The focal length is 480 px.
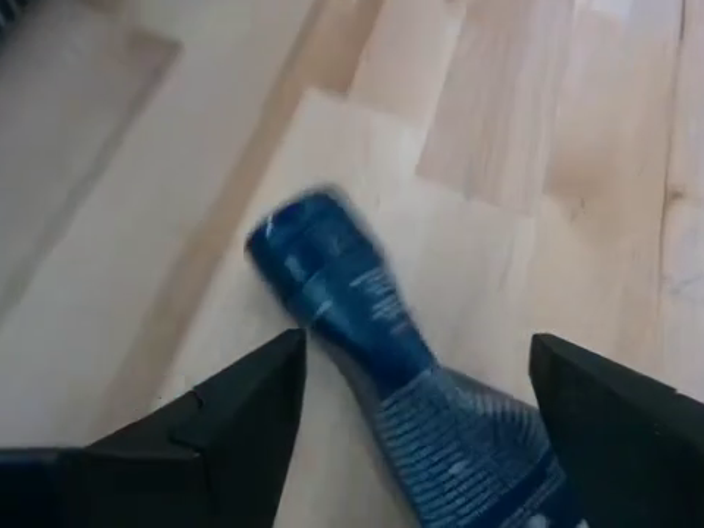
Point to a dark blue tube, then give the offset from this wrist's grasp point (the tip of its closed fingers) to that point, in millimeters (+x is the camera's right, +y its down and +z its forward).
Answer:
[349,307], offset (-16, -10, 3)

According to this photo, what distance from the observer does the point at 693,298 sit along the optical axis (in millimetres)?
152

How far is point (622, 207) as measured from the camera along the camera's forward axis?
0.163 meters

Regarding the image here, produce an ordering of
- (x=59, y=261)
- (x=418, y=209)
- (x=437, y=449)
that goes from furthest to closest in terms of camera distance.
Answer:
(x=418, y=209) → (x=59, y=261) → (x=437, y=449)

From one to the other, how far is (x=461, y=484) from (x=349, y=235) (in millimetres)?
63

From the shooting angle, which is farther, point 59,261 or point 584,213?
point 584,213

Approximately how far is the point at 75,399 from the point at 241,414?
0.071 m

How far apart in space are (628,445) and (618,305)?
89 millimetres

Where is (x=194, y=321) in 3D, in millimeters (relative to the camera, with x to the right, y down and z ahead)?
(-42, 16, 129)

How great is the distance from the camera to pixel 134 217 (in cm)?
13.8

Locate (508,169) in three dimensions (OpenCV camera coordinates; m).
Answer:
(0.054, -0.033, 0.163)

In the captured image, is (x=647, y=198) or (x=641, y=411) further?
(x=647, y=198)

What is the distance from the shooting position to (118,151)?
146mm

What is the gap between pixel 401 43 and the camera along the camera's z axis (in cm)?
18.0

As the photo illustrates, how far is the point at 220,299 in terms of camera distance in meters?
0.132

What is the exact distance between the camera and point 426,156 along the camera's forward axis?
16.0 cm

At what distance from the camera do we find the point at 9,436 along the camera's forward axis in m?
0.113

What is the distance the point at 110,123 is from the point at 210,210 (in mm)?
43
